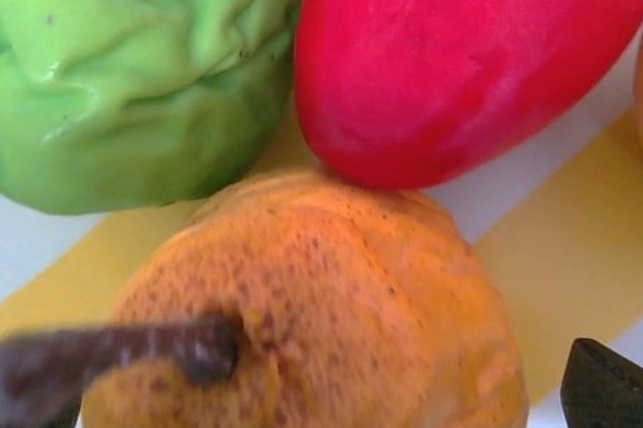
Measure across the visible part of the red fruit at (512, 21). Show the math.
True size ≈ 5.3 cm
Opposite edges: (299, 21), (640, 21)
Size in the image = 640 - 299 = 341 px
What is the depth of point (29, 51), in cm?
7.4
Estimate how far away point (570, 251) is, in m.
0.119
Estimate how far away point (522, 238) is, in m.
0.121
